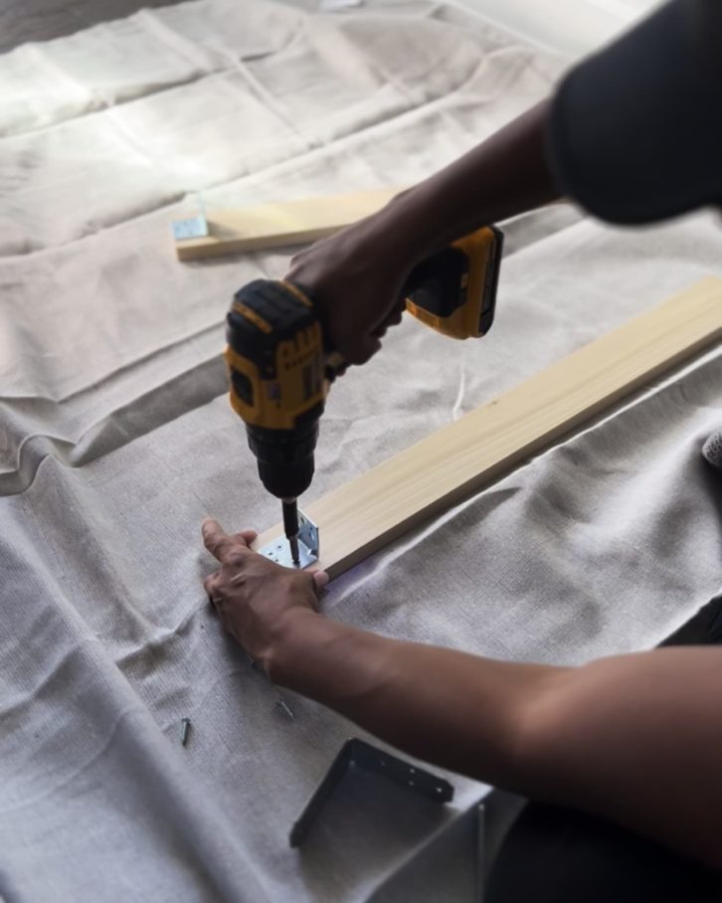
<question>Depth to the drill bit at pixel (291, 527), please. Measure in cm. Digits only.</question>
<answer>94.9</answer>
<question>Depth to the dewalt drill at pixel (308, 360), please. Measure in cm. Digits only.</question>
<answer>82.1</answer>
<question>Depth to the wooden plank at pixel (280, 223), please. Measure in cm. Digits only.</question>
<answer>130.8</answer>
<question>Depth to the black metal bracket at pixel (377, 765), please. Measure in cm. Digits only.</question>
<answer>87.7</answer>
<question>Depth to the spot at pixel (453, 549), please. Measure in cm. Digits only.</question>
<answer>101.7</answer>
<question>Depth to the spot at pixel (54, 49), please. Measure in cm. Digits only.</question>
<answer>159.2</answer>
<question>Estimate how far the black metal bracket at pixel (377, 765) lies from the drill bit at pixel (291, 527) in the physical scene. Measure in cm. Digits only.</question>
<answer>17.5</answer>
